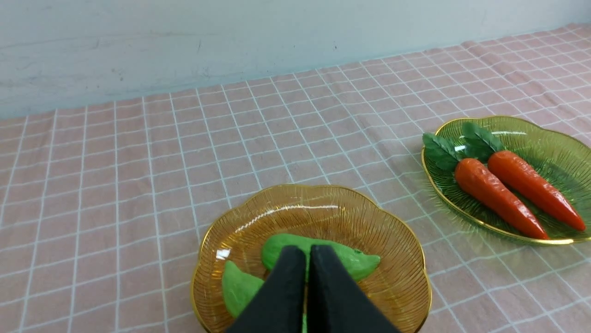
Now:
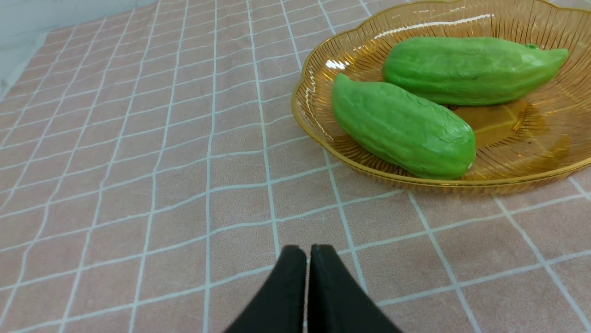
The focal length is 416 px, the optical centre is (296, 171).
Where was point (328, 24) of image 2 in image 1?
[220, 175]
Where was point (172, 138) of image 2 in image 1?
[79, 300]
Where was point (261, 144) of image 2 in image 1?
[162, 315]
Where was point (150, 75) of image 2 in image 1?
[52, 216]
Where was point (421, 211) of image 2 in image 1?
out of view
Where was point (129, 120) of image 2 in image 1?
[34, 274]
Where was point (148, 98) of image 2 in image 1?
[52, 248]
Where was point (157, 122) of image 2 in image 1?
[63, 280]
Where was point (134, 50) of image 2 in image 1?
[32, 179]
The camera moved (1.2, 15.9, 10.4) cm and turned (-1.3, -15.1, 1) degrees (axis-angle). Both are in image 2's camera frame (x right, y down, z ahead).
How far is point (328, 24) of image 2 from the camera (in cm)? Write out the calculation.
Same point in image 1: (220, 175)
Lens distortion: small
Corrected for the turn = (220, 175) rotated by (1.3, 15.1, -1) degrees = (331, 166)
Parallax in y = 166 - 24 = 142 px
Pixels from centre = 166 - 171 = -5 px
Depth = (focal length · move down - pixels from centre · move ahead) / parallax = (416 · 15.9 - (-5) · 10.4) / 142 = (6614.4 - (-52)) / 142 = 6666.4 / 142 = 46.9 cm
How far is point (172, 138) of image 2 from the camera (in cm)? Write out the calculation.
Same point in image 1: (79, 300)
Lens distortion: small
Corrected for the turn = (79, 300) rotated by (1.3, 15.1, -1) degrees = (207, 281)
Parallax in y = 281 - 138 = 143 px
Pixels from centre = 281 - 171 = 110 px
Depth = (focal length · move down - pixels from centre · move ahead) / parallax = (416 · 15.9 - 110 · 10.4) / 143 = (6614.4 - 1144) / 143 = 5470.4 / 143 = 38.3 cm
